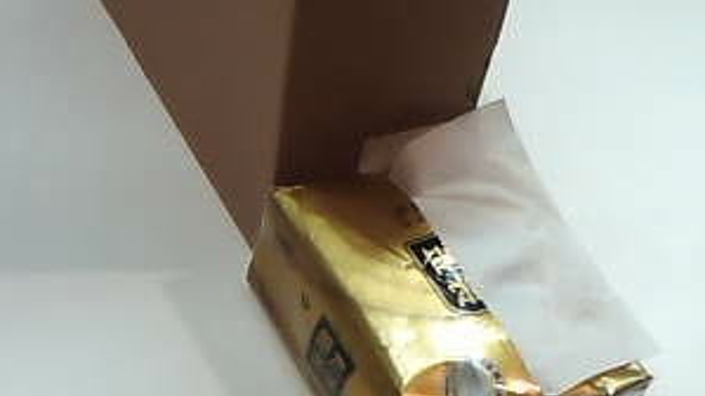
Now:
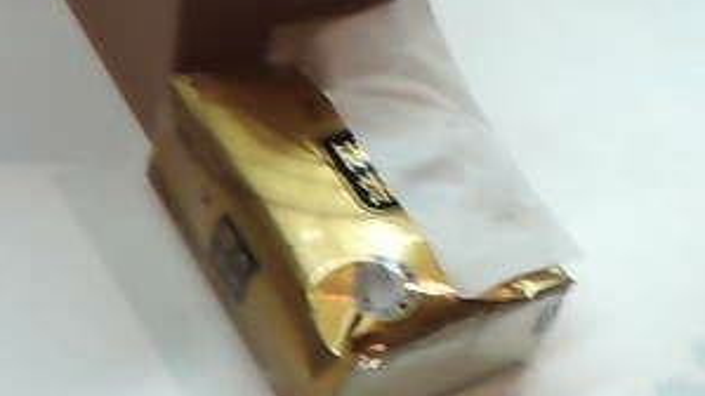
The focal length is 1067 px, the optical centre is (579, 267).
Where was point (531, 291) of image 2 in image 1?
[612, 387]
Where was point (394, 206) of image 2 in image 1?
[480, 307]
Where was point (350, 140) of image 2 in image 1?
[438, 245]
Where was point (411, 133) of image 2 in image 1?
[494, 235]
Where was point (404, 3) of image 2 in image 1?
[484, 112]
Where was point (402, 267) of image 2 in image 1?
[489, 366]
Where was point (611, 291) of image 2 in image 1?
[688, 385]
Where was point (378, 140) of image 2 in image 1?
[463, 243]
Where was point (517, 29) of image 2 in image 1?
[589, 128]
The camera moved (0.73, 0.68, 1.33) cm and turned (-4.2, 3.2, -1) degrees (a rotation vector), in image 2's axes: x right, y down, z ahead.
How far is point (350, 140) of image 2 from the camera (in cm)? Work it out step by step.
Match in image 1: (438, 245)
Lens distortion: small
With the camera's turn undone = (438, 245) rotated by (4.2, -3.2, 1) degrees = (377, 163)
Shift in x = 377 - 350 = 27 px
Pixels from centre = 377 - 579 = -202 px
Depth = (focal length · move right - pixels from centre · move ahead) / shift = (1067 · 0.73 - (-202) · 1.33) / 27 = (778.91 - (-268.66)) / 27 = 1047.57 / 27 = 38.8 cm
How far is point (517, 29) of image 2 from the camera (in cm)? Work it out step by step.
Match in image 1: (589, 128)
Lens distortion: small
With the camera's turn undone = (589, 128) rotated by (4.2, -3.2, 1) degrees = (532, 47)
Shift in y = 47 - 29 = 18 px
Pixels from centre = 47 - 267 = -220 px
Depth = (focal length · move down - pixels from centre · move ahead) / shift = (1067 · 0.68 - (-220) · 1.33) / 18 = (725.56 - (-292.6)) / 18 = 1018.16 / 18 = 56.6 cm
